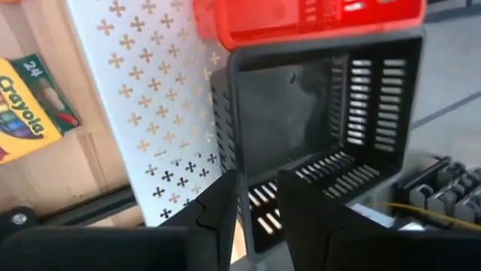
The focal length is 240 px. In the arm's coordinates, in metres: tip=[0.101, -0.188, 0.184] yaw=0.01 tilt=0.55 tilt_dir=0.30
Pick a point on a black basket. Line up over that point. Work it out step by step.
Black basket: at (313, 102)
Where the gripper would land: (223, 156)
Offset right in the image ≈ 0.098 m
Offset up in the image ≈ 0.027 m
Image right, in the arm's axes = (cos(yaw), sin(yaw)) = (cos(0.01), sin(0.01)) = (1.000, 0.010)
Image up, in the arm's axes = (-sin(yaw), cos(yaw)) = (-0.010, 1.000)
Move = offset right × image right + offset up × image up = 0.098 × (1.000, 0.010) + 0.027 × (-0.010, 1.000) = (0.098, 0.028) m
Goal = tip + move = (0.101, -0.188) + (0.098, 0.028) = (0.199, -0.160) m
Distance to move = √(0.098² + 0.028²) = 0.102 m
Already lined up (within 0.02 m)? 0.102 ≥ 0.02, so no
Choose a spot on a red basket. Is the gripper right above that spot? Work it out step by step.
Red basket: at (254, 22)
Where the gripper would land: (223, 156)
Offset right in the image ≈ 0.037 m
Offset up in the image ≈ 0.083 m
Image right, in the arm's axes = (cos(yaw), sin(yaw)) = (cos(0.01), sin(0.01)) = (1.000, 0.010)
Image up, in the arm's axes = (-sin(yaw), cos(yaw)) = (-0.010, 1.000)
Move = offset right × image right + offset up × image up = 0.037 × (1.000, 0.010) + 0.083 × (-0.010, 1.000) = (0.036, 0.083) m
Goal = tip + move = (0.101, -0.188) + (0.036, 0.083) = (0.137, -0.105) m
Distance to move = √(0.036² + 0.083²) = 0.090 m
Lined up (within 0.02 m)? 0.090 ≥ 0.02, so no
